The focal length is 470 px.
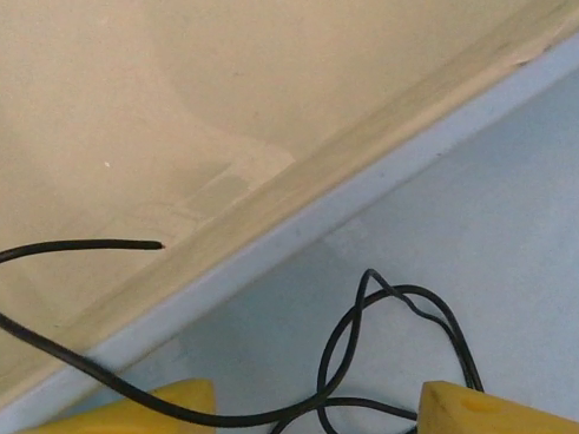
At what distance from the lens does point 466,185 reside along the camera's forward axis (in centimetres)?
15.4

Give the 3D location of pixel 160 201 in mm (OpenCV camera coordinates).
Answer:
(-40, -5, 148)

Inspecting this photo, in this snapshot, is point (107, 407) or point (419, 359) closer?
point (107, 407)

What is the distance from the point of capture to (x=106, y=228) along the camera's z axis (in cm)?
14.7

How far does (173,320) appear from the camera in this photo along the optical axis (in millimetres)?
71

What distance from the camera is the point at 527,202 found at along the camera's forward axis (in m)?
0.157

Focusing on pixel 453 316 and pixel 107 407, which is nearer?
pixel 107 407

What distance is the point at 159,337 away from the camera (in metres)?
0.072

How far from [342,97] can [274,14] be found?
0.111ft

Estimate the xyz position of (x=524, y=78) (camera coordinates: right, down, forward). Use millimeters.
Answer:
(39, -23, 76)

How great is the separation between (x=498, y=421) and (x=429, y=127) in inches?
1.89

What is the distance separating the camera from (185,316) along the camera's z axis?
7.2cm

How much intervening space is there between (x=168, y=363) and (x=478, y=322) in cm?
10.6

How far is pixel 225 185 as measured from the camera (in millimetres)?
150

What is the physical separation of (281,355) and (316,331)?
14 millimetres

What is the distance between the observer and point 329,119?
0.152 metres
